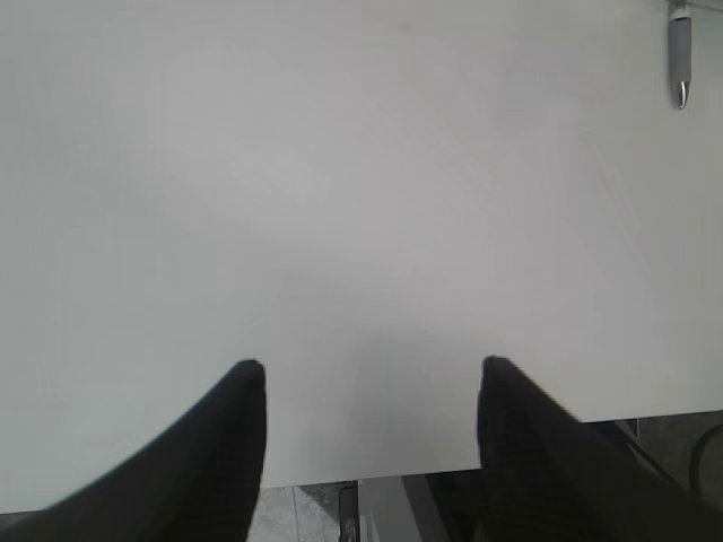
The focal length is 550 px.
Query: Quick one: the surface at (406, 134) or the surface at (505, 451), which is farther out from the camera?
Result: That would be the surface at (406, 134).
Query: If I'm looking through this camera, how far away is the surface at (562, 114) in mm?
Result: Maybe 356 mm.
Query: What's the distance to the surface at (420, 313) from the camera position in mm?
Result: It's 359 mm away.
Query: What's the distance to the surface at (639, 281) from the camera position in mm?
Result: Roughly 368 mm from the viewpoint.
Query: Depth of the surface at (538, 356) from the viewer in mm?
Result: Close to 366 mm.
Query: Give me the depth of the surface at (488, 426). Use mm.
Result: 111 mm.
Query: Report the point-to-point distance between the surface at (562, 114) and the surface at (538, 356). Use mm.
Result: Straight line: 157 mm.
